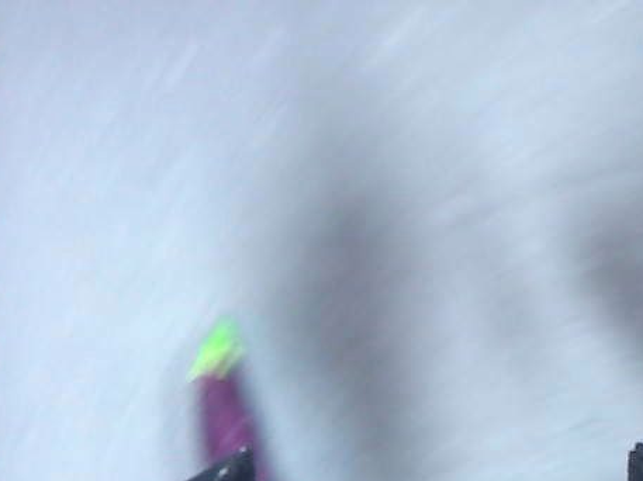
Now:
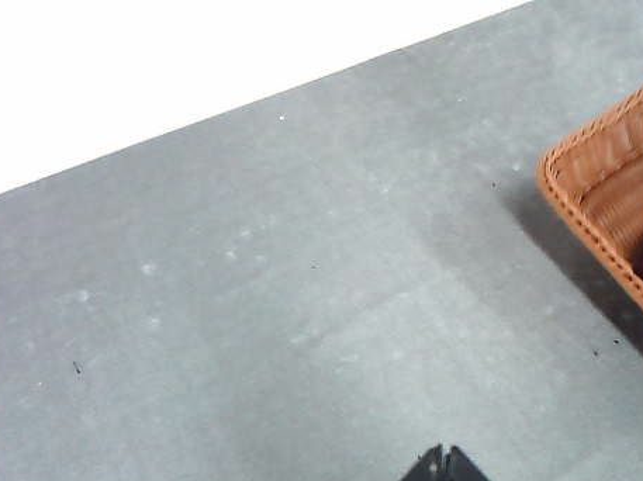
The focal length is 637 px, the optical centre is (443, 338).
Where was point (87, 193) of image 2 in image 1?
out of view
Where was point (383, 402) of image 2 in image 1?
[531, 338]
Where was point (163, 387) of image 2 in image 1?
[260, 239]
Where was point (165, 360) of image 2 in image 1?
[266, 202]
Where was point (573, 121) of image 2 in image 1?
out of view
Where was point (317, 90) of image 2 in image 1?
out of view
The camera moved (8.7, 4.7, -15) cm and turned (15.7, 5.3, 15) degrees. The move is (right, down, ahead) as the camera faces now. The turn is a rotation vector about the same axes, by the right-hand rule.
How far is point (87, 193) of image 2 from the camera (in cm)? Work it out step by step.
In image 1: out of view, so can't triangulate
Estimated depth ~ 72.1 cm
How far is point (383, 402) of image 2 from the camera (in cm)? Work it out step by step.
In image 1: (531, 338)
Lens distortion: small
With the camera's turn undone = (531, 338) rotated by (-15.7, -5.3, -15) degrees = (494, 498)
Disparity in x = 494 - 383 = 111 px
Pixels from centre = 494 - 443 = 51 px
Depth = (focal length * move right - pixels from centre * move ahead) / disparity = (637 * 8.7 - 51 * (-15)) / 111 = (5541.9 - (-765)) / 111 = 6306.9 / 111 = 56.8 cm
